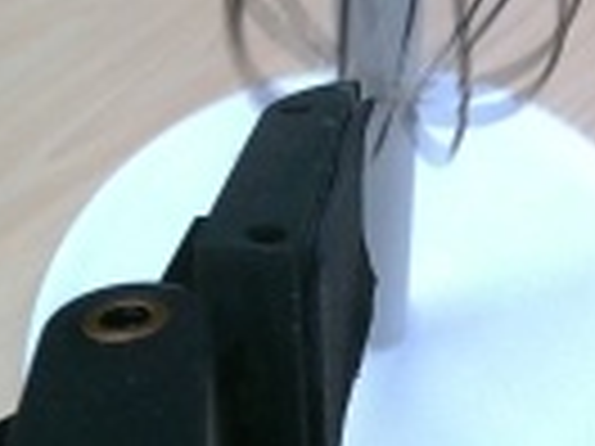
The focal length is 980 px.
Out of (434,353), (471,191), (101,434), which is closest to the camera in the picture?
(101,434)

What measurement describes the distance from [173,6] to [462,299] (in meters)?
0.178

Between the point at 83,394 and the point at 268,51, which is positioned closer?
the point at 83,394

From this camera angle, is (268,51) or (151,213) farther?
(268,51)

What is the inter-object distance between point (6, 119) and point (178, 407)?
330 millimetres

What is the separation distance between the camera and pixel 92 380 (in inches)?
2.77

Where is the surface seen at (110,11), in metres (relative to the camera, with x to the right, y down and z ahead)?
(-0.073, -0.085, 0.406)

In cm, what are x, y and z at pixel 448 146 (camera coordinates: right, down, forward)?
(5.4, -2.7, 34.2)

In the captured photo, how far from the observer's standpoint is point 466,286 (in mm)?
313

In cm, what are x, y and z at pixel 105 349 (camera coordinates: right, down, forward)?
(-1.3, 0.9, 7.3)

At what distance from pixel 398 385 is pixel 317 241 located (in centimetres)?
22.1

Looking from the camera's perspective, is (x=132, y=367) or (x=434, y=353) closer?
(x=132, y=367)

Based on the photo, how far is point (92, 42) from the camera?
0.397 meters

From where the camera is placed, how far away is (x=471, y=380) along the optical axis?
0.967ft

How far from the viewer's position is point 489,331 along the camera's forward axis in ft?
0.995

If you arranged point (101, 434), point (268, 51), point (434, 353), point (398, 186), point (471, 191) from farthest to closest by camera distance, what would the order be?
point (268, 51) > point (471, 191) > point (434, 353) > point (398, 186) > point (101, 434)

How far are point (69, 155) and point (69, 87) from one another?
0.107ft

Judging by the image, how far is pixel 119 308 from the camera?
0.079m

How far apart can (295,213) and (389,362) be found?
0.223 meters

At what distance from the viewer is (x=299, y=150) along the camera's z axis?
95 mm

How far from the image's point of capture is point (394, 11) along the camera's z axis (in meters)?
0.193

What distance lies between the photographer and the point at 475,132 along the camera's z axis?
1.135 ft
